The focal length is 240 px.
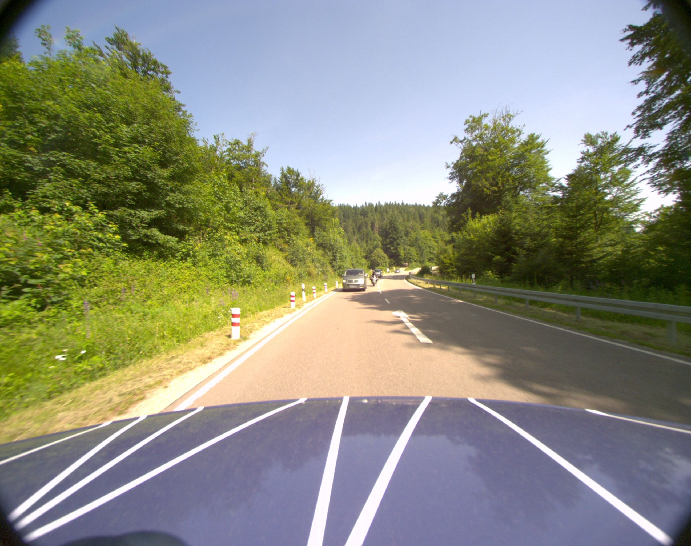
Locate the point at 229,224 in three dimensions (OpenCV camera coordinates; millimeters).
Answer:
(-11062, -4775, 22828)

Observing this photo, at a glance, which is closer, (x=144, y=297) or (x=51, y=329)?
(x=51, y=329)

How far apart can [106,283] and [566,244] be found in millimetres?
25422

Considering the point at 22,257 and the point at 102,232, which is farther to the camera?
the point at 102,232

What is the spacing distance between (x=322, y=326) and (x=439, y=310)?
547cm

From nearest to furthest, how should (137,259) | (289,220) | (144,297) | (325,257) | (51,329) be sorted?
(51,329)
(144,297)
(137,259)
(289,220)
(325,257)

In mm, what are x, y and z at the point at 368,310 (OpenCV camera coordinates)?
(938, 1551, 10726)

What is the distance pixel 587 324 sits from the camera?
24.4 ft

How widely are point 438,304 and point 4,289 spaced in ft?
45.2

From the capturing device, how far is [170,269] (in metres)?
12.3

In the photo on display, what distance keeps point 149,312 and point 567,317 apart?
13968mm

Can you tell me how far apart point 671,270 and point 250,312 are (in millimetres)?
20013

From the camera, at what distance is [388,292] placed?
63.7ft

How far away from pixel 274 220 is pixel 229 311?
61.6ft

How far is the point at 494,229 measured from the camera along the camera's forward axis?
23608mm

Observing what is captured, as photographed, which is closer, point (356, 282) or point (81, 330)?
point (81, 330)

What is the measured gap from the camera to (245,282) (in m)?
13.9

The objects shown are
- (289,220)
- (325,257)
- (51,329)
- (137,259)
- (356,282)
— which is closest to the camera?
(51,329)

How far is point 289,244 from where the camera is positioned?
31844 mm

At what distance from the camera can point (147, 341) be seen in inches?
232

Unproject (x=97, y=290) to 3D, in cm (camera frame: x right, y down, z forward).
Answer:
(-764, 44, 743)

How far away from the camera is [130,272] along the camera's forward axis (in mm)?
10393

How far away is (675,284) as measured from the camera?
11.5 meters
